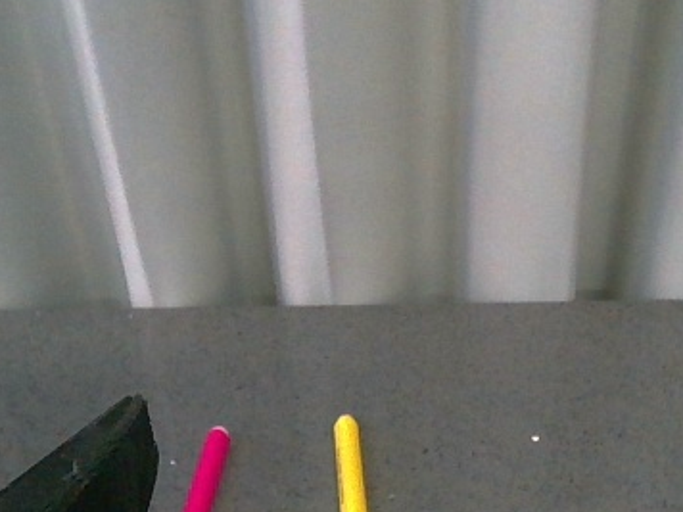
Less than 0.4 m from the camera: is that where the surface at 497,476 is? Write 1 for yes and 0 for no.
0
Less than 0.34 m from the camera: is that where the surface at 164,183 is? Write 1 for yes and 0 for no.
0
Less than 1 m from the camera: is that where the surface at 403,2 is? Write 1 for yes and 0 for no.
1
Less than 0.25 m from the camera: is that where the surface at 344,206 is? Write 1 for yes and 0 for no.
0
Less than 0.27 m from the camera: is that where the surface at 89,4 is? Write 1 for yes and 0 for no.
0
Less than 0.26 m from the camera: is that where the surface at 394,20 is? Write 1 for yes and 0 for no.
0
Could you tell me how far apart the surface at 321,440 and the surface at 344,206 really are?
0.201 m.
